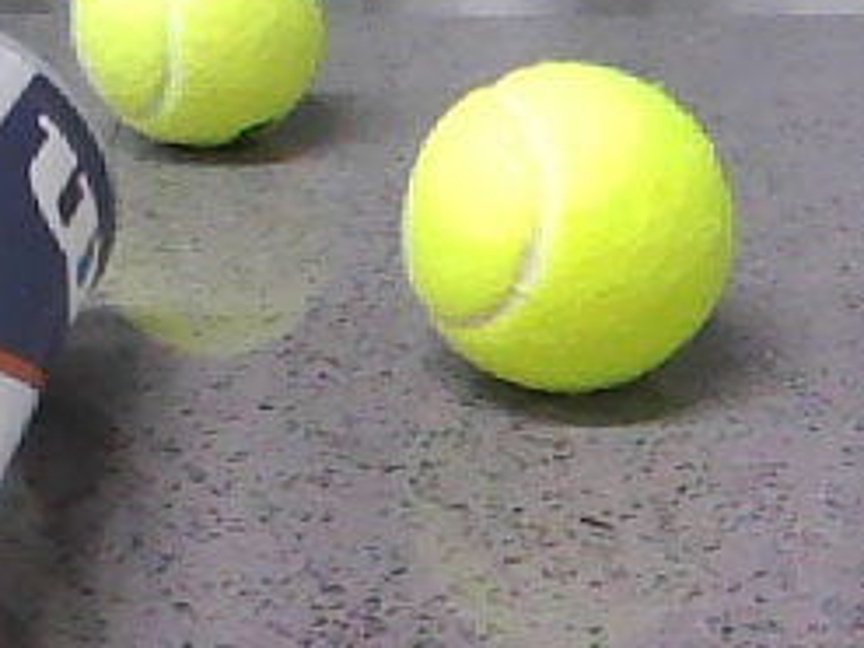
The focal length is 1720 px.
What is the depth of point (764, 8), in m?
0.656
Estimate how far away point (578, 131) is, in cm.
32.5
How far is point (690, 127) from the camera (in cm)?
34.1
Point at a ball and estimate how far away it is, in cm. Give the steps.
Pixel: (571, 229)
Edge pixels: (404, 227), (732, 227)
Apparent size = 732 - 404 = 328 px
Actual size ≈ 6.5 cm
Depth = focal length * actual size / apparent size = 1720 * 6.5 / 328 = 34.1 cm
